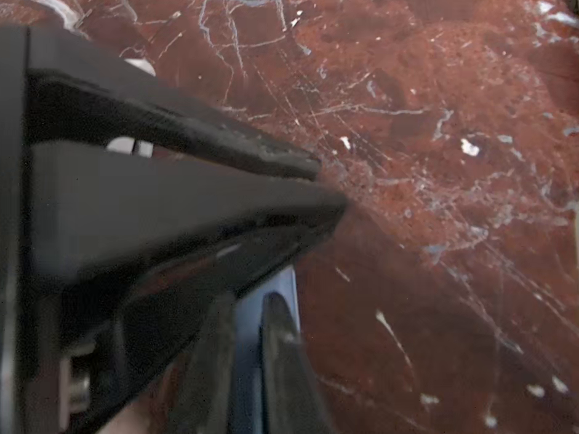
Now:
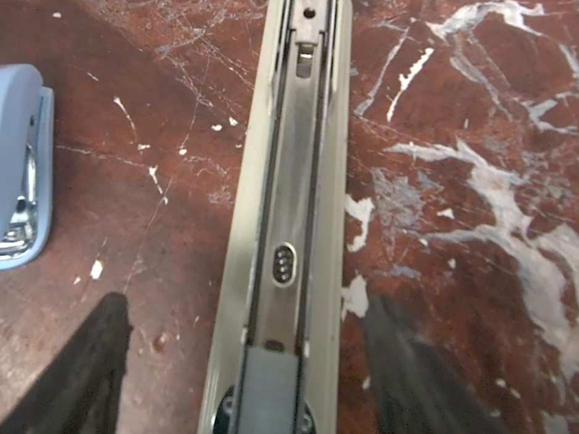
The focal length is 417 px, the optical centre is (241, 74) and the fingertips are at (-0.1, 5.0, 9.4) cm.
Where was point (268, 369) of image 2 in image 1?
out of view
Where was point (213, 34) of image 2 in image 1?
[499, 238]
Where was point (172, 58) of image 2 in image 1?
[449, 266]
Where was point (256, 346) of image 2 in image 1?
out of view
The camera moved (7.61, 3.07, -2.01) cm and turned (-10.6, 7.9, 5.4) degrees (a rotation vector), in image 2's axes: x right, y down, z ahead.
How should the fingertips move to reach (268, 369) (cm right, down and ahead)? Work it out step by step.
Same point in image 1: out of view, so can't triangulate
Depth ~ 9.4 cm
Right of the camera ~ 0.6 cm
Down from the camera ~ 6.3 cm
Offset = (right, down, depth) - fingertips = (0.6, 6.3, 9.4) - (-0.1, 5.0, 9.4) = (0.7, 1.3, 0.0) cm
If I closed now, would that point be between the fingertips? maybe
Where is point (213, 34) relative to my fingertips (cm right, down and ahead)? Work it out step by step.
Same point in image 1: (499, 238)
Lens distortion: small
Corrected for the turn = (499, 238) rotated by (10.6, -7.9, -5.4) degrees = (425, 127)
Shift in x = 425 - 213 = 212 px
Pixels from centre = 425 - 241 = 184 px
Depth = (focal length * move right - pixels from centre * move ahead) / shift = (417 * 7.61 - 184 * (-2.01)) / 212 = (3173.37 - (-369.84)) / 212 = 3543.21 / 212 = 16.7 cm
Right of the camera = (x - centre x) * depth / focal length = (213 - 241) * 16.7 / 417 = -1.1 cm
Down from the camera = (y - centre y) * depth / focal length = (34 - 74) * 16.7 / 417 = -1.6 cm
Offset = (right, down, depth) - fingertips = (-1.1, -1.6, 16.7) - (-0.1, 5.0, 9.4) = (-1.0, -6.6, 7.3) cm
If I closed now, would that point be between the fingertips? no
